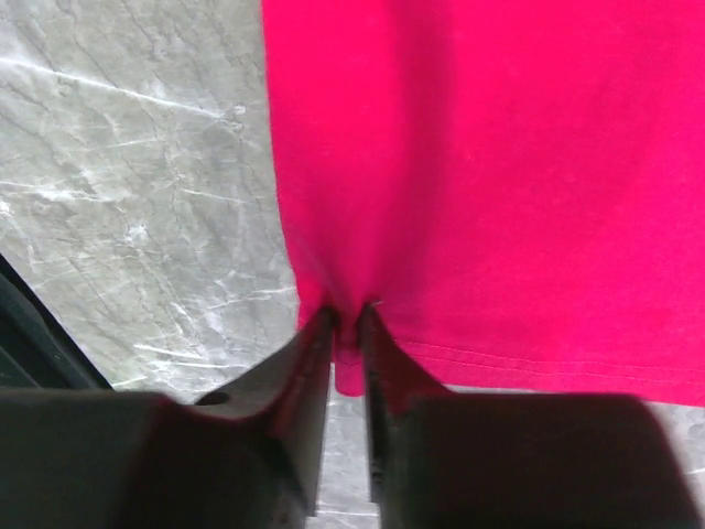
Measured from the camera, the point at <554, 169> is 113 millimetres away.
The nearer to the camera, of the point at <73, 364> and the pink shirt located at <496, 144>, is the pink shirt located at <496, 144>.
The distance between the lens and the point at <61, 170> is 118 millimetres.
